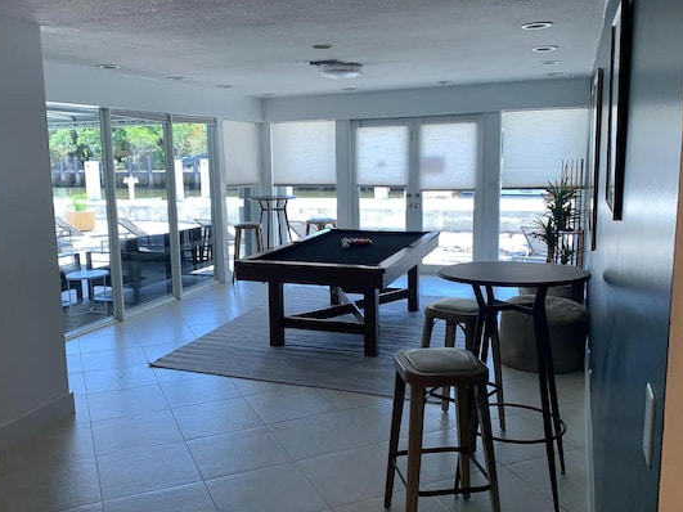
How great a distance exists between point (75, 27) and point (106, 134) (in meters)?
2.43

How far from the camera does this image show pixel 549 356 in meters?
3.01

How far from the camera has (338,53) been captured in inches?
199

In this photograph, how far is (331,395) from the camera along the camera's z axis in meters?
4.34

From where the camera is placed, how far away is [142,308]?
680 centimetres

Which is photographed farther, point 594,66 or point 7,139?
point 594,66

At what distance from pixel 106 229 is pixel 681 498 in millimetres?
5973

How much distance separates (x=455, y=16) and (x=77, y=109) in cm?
372

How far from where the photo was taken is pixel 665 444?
39.9 inches

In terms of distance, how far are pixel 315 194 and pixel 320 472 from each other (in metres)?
6.09

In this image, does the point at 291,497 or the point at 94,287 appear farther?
the point at 94,287

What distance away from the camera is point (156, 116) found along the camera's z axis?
6866 millimetres

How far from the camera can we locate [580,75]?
288 inches

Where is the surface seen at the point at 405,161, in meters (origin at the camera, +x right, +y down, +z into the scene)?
(0.84, -1.25, 8.55)

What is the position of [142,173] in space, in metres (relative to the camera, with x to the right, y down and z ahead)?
(-2.09, -0.87, 6.71)

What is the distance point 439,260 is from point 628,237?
6966 millimetres

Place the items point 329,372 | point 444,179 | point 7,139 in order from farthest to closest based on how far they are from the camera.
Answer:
point 444,179, point 329,372, point 7,139

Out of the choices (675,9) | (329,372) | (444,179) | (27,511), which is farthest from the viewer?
(444,179)

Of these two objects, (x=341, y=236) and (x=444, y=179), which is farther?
(x=444, y=179)

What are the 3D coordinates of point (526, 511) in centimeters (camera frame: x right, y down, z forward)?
(82, 113, 291)

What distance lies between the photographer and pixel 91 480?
126 inches

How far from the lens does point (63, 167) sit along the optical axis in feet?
18.9

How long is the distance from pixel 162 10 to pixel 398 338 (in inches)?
131
